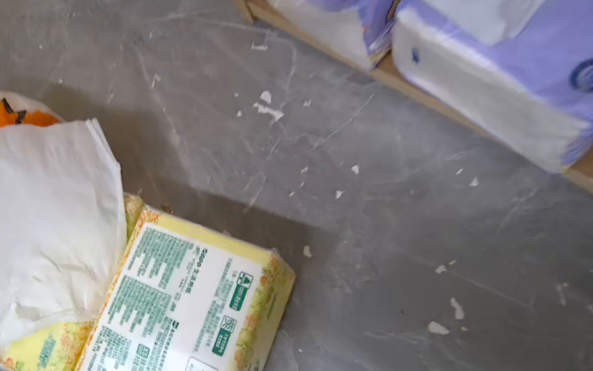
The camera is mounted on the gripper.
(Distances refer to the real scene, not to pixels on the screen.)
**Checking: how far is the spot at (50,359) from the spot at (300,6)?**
23.5 cm

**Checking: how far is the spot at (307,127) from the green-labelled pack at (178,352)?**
15.7 cm

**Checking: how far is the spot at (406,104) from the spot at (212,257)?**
14.8 cm

